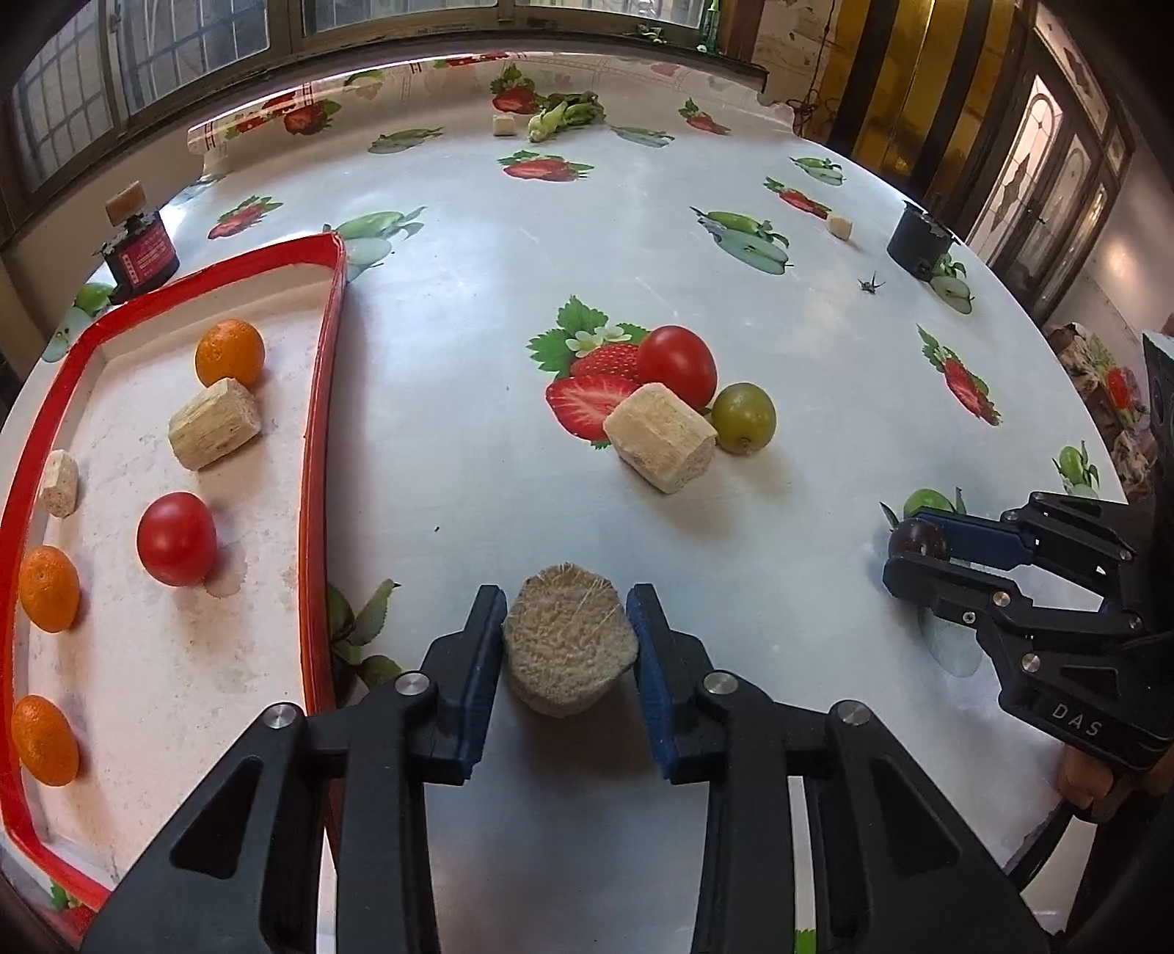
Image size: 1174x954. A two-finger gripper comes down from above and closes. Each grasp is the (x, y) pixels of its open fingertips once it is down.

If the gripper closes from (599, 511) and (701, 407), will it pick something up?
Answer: No

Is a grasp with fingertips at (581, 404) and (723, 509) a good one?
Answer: Yes

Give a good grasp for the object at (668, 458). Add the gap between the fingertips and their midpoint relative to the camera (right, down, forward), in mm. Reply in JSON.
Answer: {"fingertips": [[602, 401], [712, 506]], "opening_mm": 56, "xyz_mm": [32, -11, 158]}

